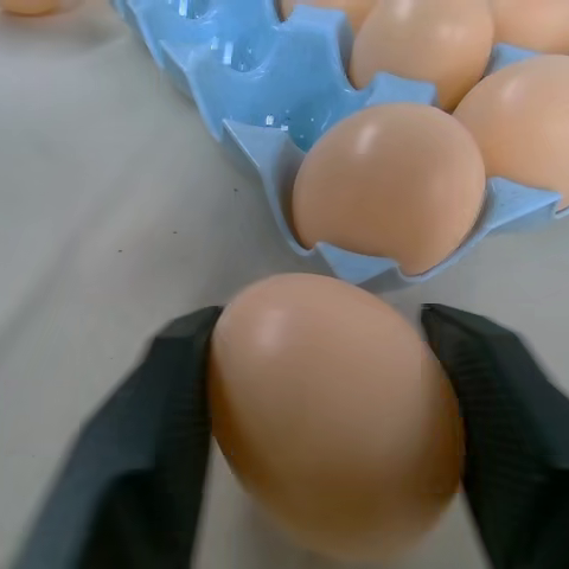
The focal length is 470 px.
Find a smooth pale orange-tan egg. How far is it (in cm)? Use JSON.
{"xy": [337, 415], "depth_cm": 7.0}
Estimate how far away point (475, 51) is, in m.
0.143
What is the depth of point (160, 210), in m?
0.150
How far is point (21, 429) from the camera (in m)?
0.103
